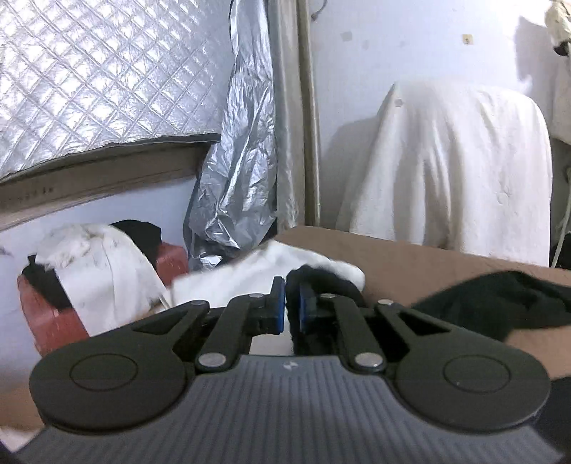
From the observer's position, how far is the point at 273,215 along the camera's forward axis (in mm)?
1159

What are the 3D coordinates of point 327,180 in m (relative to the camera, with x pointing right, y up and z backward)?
(0.181, 0.255, -1.258)

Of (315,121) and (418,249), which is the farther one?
(315,121)

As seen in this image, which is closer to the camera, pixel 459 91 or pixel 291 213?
pixel 459 91

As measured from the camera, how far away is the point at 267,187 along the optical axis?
1.09 m

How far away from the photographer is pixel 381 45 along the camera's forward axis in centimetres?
96.5

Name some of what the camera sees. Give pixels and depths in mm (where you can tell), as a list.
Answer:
- flat brown cardboard worktop (410, 257): 688 mm
- white sheet-covered chair (457, 164): 731 mm
- red box (47, 313)

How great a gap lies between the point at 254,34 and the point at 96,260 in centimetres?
103.9

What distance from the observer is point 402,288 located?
550 millimetres

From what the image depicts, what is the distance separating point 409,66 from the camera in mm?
930

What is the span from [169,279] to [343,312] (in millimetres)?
573

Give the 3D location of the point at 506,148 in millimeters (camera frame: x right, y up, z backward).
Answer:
(742, 293, -651)

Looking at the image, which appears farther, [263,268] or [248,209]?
[248,209]

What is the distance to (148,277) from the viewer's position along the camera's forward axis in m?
0.47

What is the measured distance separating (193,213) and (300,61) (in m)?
0.87

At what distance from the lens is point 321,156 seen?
124.2 cm

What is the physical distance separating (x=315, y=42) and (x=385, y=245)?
1090mm

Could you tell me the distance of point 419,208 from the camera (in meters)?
0.82
